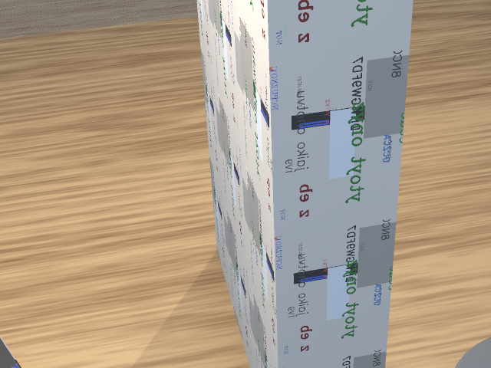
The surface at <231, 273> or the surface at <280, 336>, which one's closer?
surface at <280, 336>
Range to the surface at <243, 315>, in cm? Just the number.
48.6
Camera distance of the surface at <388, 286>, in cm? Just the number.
36.5
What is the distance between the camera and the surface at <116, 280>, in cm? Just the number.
56.7
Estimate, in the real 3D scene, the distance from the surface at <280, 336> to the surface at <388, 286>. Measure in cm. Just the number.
5.4
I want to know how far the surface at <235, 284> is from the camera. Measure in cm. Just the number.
50.2
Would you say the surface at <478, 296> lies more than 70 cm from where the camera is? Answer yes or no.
No.
